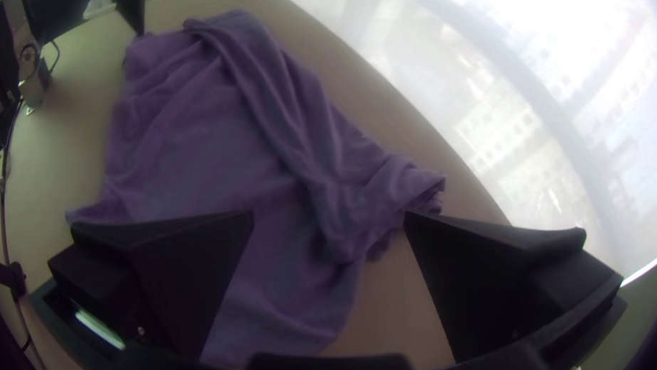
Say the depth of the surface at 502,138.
51.6 cm

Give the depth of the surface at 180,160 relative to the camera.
24.2 cm

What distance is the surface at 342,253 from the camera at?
22.9 cm

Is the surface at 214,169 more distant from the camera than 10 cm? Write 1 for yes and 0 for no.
1

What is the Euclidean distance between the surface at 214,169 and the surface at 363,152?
18.3 cm

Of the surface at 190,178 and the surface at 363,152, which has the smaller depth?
The surface at 190,178

